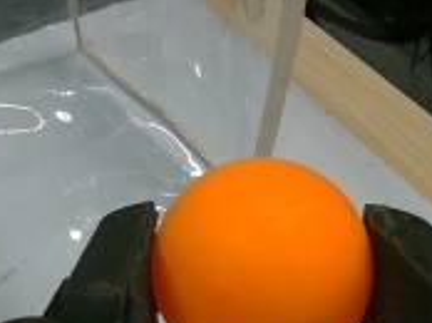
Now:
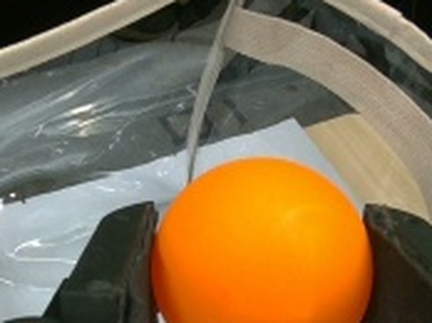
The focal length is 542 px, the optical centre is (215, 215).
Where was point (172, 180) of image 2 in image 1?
[64, 38]
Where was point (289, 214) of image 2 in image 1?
moved
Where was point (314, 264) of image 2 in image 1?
moved
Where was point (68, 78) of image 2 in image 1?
out of view
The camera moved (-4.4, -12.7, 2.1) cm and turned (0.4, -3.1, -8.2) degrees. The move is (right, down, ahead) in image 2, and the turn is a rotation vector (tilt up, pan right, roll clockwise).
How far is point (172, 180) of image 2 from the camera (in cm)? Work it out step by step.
Same point in image 1: (64, 38)
Lens distortion: small
Without the rotation = (64, 38) rotated by (-0.4, 3.1, 8.2) degrees = (121, 27)
Parallax in y = 27 - 180 = -153 px
Pixels from centre = 27 - 215 = -188 px
Depth = (focal length × move down - pixels from centre × move ahead) / parallax = (542 × (-12.7) - (-188) × 2.1) / (-153) = (-6883.4 - (-394.8)) / (-153) = -6488.6 / (-153) = 42.4 cm
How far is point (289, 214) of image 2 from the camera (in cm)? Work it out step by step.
Same point in image 1: it moved, so can't triangulate
Estimated depth ≈ 7.4 cm
